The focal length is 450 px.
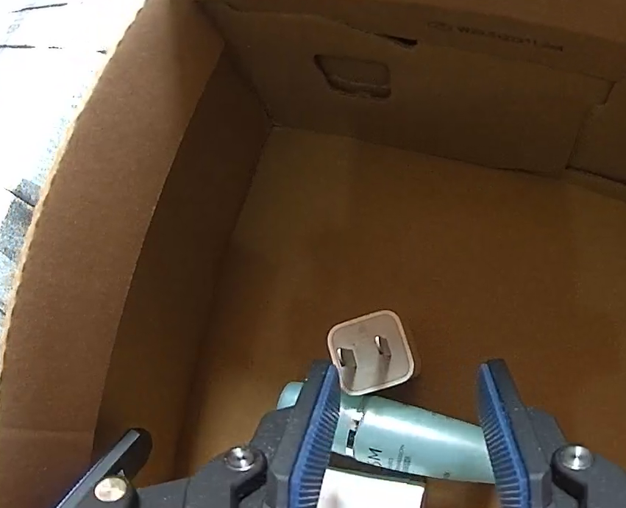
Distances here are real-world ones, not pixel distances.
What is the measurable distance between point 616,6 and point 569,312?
0.121m

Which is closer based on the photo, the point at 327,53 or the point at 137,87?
the point at 137,87

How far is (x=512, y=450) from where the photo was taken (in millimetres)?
77

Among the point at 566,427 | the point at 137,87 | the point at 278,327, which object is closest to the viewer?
the point at 137,87

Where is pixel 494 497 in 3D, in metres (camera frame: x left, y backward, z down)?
(-0.068, -0.151, 0.098)

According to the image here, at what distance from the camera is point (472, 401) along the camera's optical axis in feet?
0.536

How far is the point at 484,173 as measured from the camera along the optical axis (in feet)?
0.602

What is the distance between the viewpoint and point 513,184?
0.585ft

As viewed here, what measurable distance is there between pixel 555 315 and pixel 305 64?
0.139 metres

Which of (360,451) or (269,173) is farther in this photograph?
(269,173)

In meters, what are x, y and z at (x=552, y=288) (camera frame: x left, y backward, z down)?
(-0.095, -0.164, 0.014)

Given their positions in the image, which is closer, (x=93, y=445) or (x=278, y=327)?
(x=93, y=445)

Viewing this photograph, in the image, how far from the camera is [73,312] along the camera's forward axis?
0.124 metres

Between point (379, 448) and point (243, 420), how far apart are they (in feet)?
0.225

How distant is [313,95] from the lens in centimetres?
18.2

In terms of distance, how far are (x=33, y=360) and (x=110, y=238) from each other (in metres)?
0.045

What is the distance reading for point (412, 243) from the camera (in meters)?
0.186

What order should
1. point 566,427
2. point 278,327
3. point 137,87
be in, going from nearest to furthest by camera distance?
point 137,87 → point 566,427 → point 278,327

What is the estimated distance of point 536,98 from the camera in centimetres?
13.1

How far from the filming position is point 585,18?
0.088 m

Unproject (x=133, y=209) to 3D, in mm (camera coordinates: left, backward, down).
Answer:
(58, -138, -14)

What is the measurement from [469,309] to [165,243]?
0.119 metres

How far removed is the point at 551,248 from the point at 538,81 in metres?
0.075
